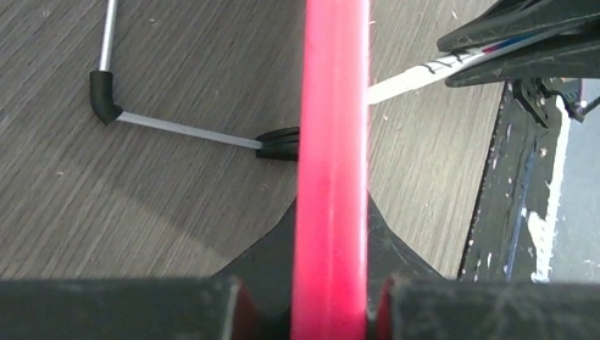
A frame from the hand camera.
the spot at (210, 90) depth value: 309 mm
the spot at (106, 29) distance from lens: 273 mm
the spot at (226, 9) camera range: 323 mm
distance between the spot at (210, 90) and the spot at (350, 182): 259 mm
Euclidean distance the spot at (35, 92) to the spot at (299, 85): 160 mm
